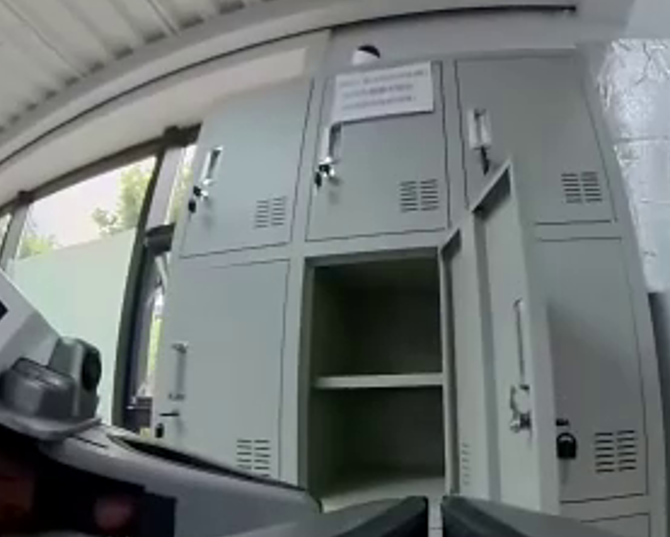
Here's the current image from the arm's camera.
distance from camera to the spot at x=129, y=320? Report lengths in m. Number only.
1.693
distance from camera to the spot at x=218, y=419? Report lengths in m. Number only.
0.621
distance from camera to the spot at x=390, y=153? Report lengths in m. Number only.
0.691
